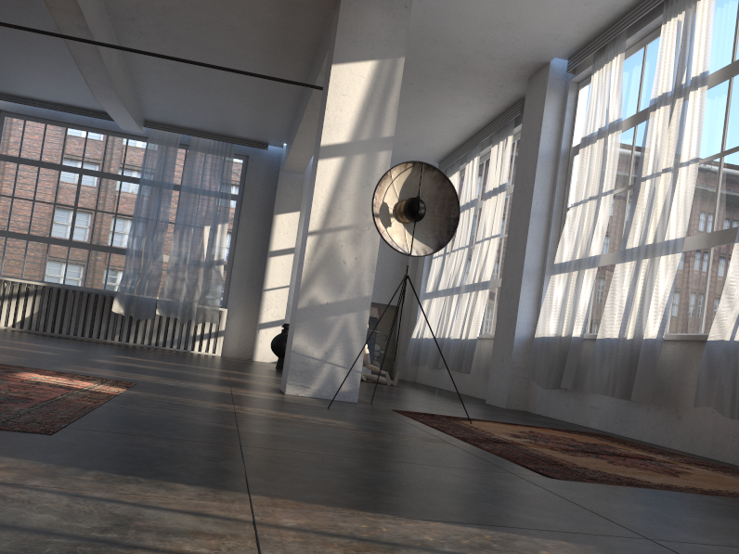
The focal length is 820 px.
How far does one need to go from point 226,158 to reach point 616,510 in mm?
13328

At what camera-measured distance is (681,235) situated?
6249mm

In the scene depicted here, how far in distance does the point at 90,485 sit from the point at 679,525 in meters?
1.75

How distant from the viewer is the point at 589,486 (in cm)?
319

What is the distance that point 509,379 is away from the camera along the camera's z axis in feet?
29.7

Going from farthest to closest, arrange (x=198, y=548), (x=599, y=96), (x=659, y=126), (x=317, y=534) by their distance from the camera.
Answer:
(x=599, y=96) > (x=659, y=126) > (x=317, y=534) > (x=198, y=548)

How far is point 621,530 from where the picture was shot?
2.31m

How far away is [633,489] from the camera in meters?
3.28

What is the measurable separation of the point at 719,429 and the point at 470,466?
9.55 ft

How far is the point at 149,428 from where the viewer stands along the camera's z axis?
331cm

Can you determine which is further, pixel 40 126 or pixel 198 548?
pixel 40 126

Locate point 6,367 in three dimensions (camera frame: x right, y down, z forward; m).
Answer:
(-2.27, 0.57, 5.30)

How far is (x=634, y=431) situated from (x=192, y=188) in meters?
10.4

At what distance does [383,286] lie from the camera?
52.0ft

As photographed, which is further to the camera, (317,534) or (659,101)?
(659,101)

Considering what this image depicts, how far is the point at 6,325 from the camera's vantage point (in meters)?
14.3

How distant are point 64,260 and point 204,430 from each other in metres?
12.3

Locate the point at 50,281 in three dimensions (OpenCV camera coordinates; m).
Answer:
(-5.57, 0.09, 14.78)

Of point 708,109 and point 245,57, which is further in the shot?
point 245,57

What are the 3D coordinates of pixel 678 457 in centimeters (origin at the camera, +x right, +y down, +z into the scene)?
(202, 118, 522)

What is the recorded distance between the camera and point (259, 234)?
15.5 meters

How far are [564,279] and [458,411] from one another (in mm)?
2013

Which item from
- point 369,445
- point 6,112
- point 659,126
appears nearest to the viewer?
point 369,445
